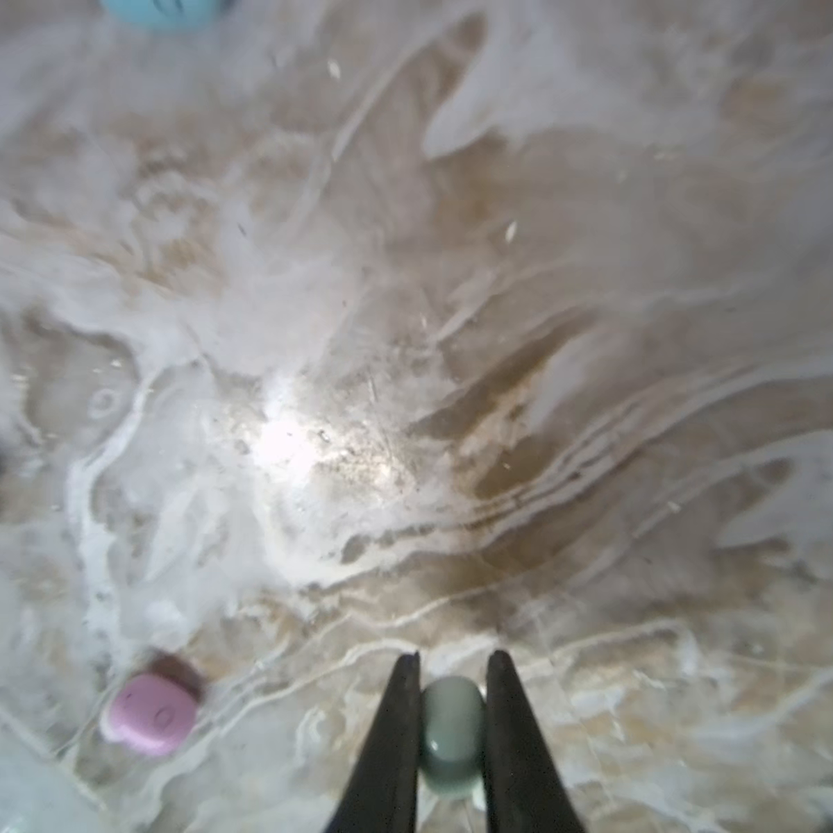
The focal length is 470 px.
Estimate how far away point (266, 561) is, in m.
0.12
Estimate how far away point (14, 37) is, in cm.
8.7
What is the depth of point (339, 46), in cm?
8.0
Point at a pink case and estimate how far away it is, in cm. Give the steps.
Pixel: (152, 713)
Edges: (115, 699), (189, 731)
Size in pixels = sqrt((189 - 115)^2 + (731 - 699)^2) = 81 px
Actual size: about 2.1 cm
Distance = focal length * actual size / size in pixels = 470 * 2.1 / 81 = 12.2 cm
